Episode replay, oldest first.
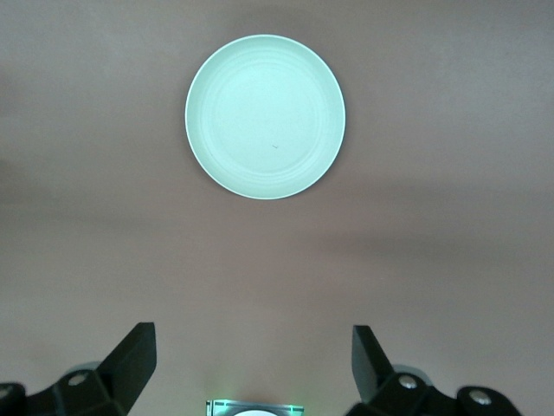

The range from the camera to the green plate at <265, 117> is 490 mm.
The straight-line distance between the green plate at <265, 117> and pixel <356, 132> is 136 mm.
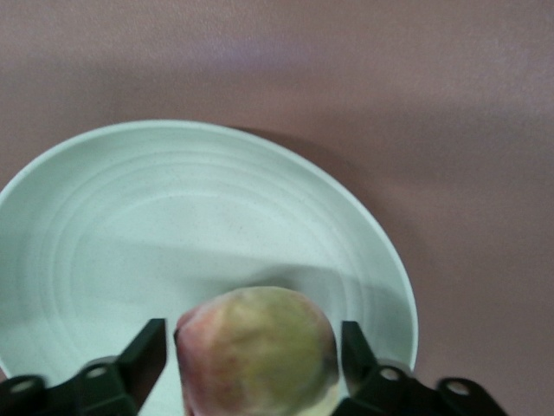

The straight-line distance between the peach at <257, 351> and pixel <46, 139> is 148 mm.
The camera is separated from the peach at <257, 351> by 135 mm.
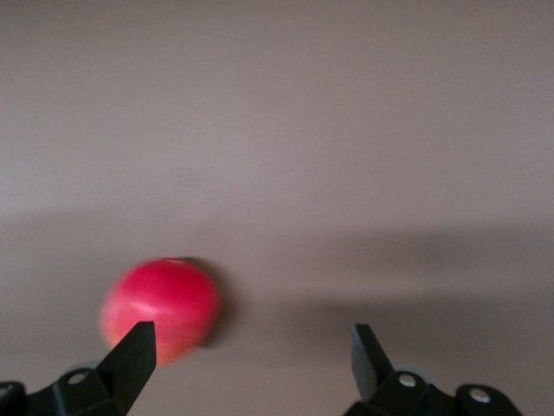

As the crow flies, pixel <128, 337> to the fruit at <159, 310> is 97 mm.
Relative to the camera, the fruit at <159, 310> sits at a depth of 225 mm.
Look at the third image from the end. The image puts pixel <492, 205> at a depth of 533 mm.
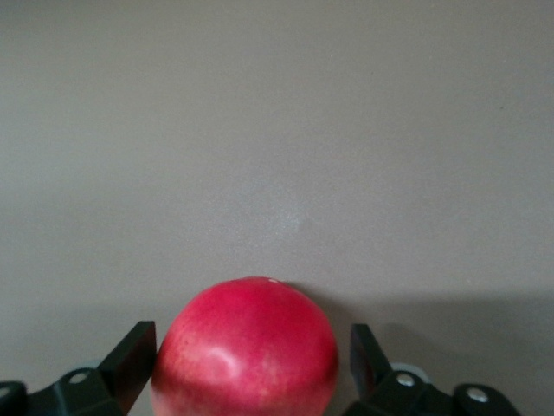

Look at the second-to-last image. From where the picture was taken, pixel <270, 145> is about 278 mm away.
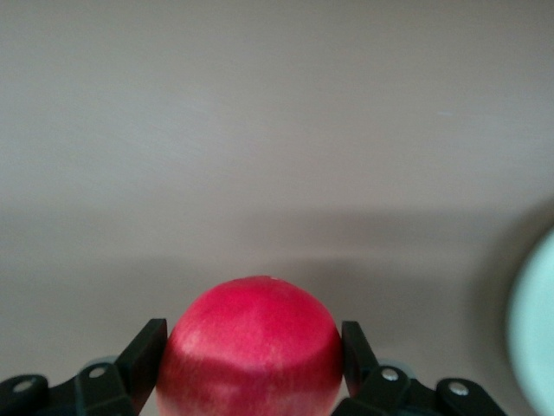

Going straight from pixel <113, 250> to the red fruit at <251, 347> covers 215 mm.
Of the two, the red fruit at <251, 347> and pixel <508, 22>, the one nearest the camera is the red fruit at <251, 347>.
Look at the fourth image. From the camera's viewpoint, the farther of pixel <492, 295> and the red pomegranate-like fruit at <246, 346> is pixel <492, 295>.
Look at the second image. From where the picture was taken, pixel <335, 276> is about 175 mm away.
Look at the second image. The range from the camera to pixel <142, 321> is 196 mm.
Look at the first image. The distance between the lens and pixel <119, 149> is 510 mm.
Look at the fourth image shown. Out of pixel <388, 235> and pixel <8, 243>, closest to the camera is pixel <388, 235>.
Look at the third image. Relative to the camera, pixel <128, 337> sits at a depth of 132 mm.
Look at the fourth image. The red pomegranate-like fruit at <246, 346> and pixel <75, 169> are 201 mm apart.
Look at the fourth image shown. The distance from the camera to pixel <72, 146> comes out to 248 mm.
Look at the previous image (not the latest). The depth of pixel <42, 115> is 263 mm.
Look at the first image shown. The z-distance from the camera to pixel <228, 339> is 613 mm.
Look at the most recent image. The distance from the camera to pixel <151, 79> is 279 mm.
